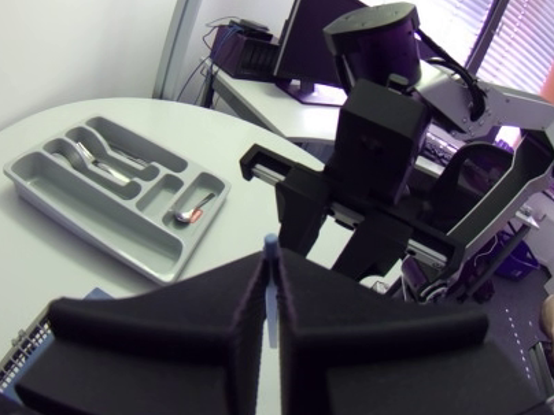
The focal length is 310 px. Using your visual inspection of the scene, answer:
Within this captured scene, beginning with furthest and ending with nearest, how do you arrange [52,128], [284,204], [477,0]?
[477,0] > [52,128] > [284,204]

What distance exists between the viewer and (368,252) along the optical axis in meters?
0.18

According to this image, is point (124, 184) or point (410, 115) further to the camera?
point (124, 184)

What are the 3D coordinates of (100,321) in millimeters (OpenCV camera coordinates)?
(-24, 17, 36)

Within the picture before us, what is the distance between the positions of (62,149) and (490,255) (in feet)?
7.33

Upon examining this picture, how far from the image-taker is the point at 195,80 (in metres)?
1.44

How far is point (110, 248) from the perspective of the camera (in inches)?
15.26

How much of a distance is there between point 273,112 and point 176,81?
0.38m

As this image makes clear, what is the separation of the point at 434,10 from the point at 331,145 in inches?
64.88

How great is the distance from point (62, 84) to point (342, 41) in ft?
2.78

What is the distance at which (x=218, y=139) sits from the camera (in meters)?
0.82

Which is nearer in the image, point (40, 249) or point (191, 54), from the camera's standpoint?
point (40, 249)

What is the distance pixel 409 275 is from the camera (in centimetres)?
44.1

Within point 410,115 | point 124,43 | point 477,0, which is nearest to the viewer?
point 410,115

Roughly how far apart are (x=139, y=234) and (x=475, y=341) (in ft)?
1.64

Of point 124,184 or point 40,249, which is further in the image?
point 124,184

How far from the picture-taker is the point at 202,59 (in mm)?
1392

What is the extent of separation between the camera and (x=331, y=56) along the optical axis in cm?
126.7

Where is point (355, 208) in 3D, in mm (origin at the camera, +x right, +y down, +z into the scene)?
(48, 1, 187)

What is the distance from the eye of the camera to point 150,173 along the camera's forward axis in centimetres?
56.0

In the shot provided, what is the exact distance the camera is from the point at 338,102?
155.0 cm

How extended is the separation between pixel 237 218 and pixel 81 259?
0.30 m

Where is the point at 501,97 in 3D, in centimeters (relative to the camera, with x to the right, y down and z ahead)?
(19.3, -8.8, 20.3)
